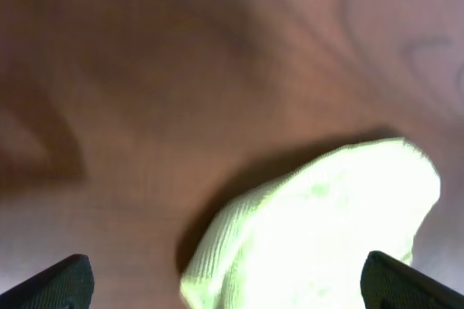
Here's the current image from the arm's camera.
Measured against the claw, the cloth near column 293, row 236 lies right.
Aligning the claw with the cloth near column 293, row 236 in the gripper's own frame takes 5.0 cm right and 6.3 cm down.
